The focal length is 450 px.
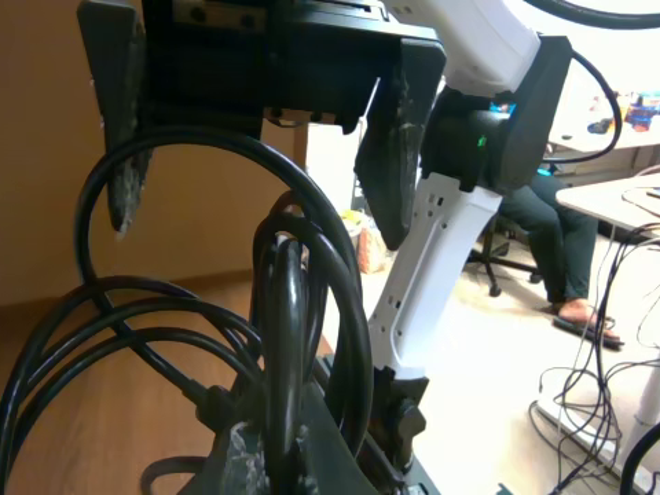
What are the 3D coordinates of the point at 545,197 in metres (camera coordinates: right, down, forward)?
(0.979, -0.230, 2.128)

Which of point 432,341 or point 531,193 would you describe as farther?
point 531,193

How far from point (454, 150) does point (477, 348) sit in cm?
190.8

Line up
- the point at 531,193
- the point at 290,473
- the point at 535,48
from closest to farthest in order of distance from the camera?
the point at 290,473 → the point at 535,48 → the point at 531,193

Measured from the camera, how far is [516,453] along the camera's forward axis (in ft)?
5.312

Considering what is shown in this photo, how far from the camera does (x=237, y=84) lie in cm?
19.6

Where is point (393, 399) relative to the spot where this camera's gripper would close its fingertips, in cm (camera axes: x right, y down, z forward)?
(7.2, 11.8, 35.7)

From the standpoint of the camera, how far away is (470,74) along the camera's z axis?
14.66 inches

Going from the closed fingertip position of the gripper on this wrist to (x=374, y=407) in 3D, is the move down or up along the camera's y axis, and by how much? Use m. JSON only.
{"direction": "down", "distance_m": 0.129}

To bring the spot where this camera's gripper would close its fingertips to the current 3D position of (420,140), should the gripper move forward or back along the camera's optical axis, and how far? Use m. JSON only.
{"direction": "forward", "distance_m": 0.074}

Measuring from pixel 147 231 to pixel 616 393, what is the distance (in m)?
1.817

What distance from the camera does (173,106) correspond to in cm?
19.5

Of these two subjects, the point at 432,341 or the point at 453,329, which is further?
the point at 453,329

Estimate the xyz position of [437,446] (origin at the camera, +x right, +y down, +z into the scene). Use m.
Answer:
(0.383, 0.712, 1.630)

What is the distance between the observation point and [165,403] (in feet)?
2.021

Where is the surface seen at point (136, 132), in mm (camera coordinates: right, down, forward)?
(-67, -40, 150)

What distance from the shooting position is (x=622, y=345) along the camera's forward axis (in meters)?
2.106

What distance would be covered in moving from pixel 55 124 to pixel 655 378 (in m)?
1.675

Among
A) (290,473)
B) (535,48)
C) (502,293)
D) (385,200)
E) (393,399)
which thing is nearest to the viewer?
(290,473)

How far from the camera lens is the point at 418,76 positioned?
6.73 inches

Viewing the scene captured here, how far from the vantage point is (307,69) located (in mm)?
190

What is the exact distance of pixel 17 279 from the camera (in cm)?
82.2

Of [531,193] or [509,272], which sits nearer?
[531,193]

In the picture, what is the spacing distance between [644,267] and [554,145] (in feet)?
2.896

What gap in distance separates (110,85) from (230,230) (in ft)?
2.643

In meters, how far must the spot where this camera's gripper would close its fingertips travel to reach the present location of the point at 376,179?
0.113

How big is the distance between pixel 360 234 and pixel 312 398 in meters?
2.574
